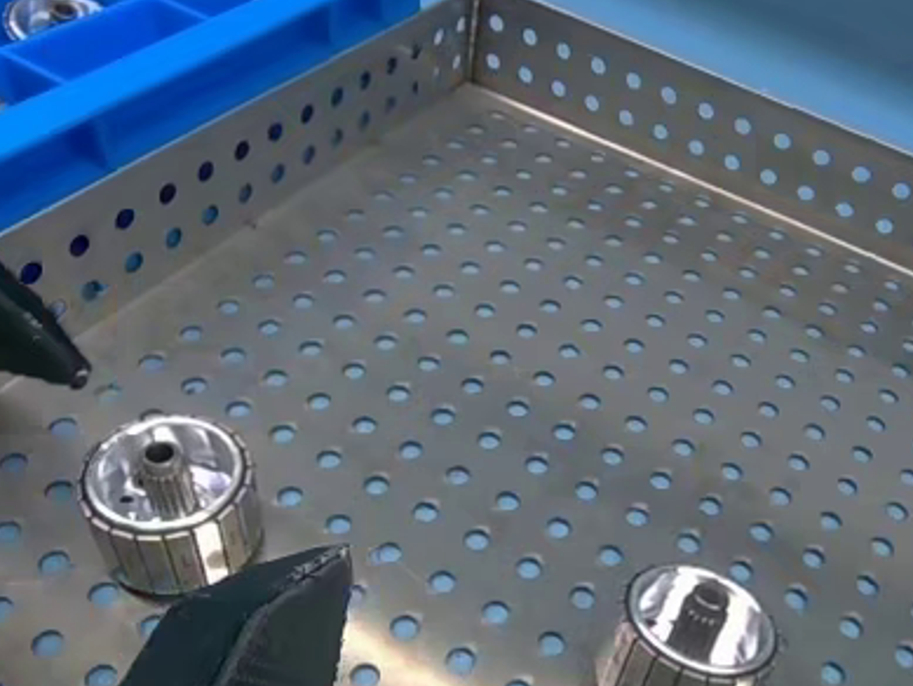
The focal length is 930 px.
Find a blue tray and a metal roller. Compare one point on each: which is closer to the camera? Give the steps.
Blue tray: pixel (184, 43), depth ≈ 30.0 cm
Metal roller: pixel (170, 501), depth ≈ 21.7 cm
Compare the depths: 21.7 < 30.0
Answer: metal roller
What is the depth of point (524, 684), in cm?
22.7
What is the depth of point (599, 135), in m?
0.40
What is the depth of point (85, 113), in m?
0.26
